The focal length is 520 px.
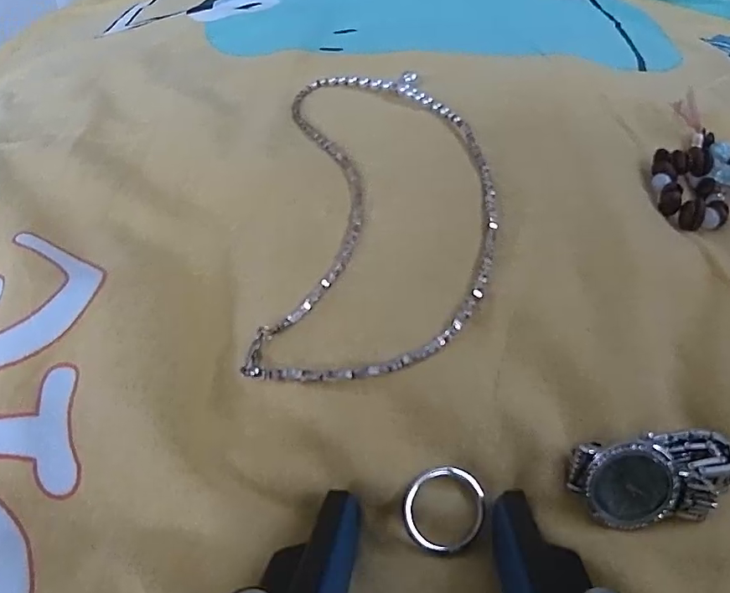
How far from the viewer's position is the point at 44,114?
0.850 ft

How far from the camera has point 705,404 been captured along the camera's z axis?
4.29 inches

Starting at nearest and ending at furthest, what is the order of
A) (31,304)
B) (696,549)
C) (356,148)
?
(696,549)
(31,304)
(356,148)

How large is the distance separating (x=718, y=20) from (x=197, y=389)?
1.574 feet

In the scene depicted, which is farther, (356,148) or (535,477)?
(356,148)

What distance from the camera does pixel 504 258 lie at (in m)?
0.146

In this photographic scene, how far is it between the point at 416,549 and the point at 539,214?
0.356ft

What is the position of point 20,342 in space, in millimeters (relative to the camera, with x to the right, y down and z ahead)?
(-112, 10, 139)

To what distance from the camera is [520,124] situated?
0.189 meters

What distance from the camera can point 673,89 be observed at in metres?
0.218

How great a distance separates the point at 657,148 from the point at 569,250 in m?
0.069

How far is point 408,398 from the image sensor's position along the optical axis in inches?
4.70

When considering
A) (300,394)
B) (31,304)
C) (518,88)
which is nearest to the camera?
(300,394)

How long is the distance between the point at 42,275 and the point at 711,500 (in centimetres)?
21.2

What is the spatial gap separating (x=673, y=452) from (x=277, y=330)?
10.5cm

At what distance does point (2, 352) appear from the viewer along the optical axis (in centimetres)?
13.7

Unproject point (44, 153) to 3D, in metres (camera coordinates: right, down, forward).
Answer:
(-0.165, -0.078, 0.220)

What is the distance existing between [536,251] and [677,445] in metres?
0.069

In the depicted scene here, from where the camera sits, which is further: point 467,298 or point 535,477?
point 467,298

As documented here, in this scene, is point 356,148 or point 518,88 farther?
point 518,88

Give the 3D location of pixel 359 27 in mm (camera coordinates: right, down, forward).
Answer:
(-7, -164, 282)

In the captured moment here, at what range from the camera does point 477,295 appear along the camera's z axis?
0.138 m

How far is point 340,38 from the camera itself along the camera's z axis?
270mm
